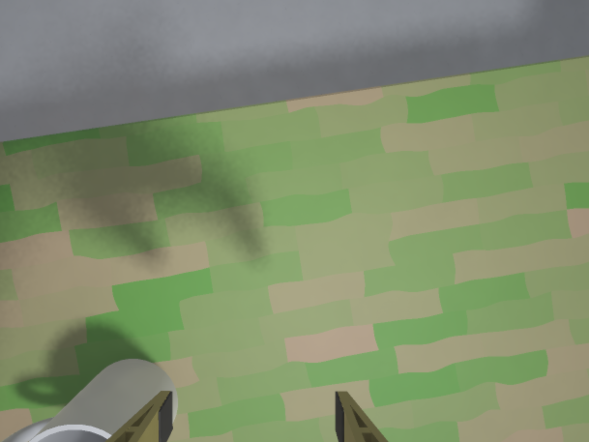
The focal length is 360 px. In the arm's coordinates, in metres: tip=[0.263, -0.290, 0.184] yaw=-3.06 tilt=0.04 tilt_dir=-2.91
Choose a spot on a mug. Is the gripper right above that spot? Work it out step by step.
Mug: at (93, 412)
Going straight down, the gripper lands at: (257, 317)
Offset right in the image: about -0.095 m
Offset up in the image: about -0.032 m
Image right, in the arm's axes = (cos(yaw), sin(yaw)) = (cos(-3.06), sin(-3.06)) = (-0.997, -0.082)
Image up, in the arm's axes = (-sin(yaw), cos(yaw)) = (0.082, -0.997)
Move = offset right * image right + offset up * image up = -0.095 * (-0.997, -0.082) + (-0.032) * (0.082, -0.997) = (0.092, 0.040) m
New position = tip + move = (0.263, -0.290) + (0.092, 0.040) = (0.355, -0.250) m
Distance to move = sqrt(0.092^2 + 0.040^2) = 0.100 m
Lined up (within 0.02 m)? 0.100 >= 0.02, so no
